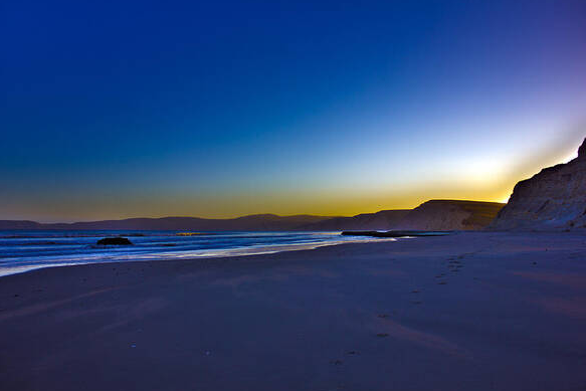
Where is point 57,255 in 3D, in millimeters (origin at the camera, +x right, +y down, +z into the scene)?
(-13430, 3462, 17714)

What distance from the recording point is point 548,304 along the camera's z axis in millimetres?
4077

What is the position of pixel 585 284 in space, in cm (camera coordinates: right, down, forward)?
(475, 146, 506)

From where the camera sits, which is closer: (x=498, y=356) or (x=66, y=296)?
(x=498, y=356)

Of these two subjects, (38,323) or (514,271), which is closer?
(38,323)

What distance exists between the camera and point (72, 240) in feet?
125

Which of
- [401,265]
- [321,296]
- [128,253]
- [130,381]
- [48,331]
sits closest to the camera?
[130,381]

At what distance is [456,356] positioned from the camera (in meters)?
2.69

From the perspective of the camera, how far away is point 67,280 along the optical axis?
322 inches

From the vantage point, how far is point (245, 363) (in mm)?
2747

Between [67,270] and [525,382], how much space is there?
12261 millimetres

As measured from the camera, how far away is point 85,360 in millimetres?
2959

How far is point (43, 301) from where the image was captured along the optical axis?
18.8 ft

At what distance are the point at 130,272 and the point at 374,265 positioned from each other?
745cm

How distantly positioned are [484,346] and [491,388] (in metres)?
0.82

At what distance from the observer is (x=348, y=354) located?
2839mm

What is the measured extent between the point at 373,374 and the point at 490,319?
208cm

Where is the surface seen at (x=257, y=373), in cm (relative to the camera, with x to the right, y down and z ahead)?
(-29, 146, 255)

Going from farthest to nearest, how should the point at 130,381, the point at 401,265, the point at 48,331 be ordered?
the point at 401,265 > the point at 48,331 > the point at 130,381

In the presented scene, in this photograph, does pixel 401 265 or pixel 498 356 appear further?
pixel 401 265

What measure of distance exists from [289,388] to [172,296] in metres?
4.20

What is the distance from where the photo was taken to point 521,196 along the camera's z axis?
47.1 m

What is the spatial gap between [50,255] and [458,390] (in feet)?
71.4
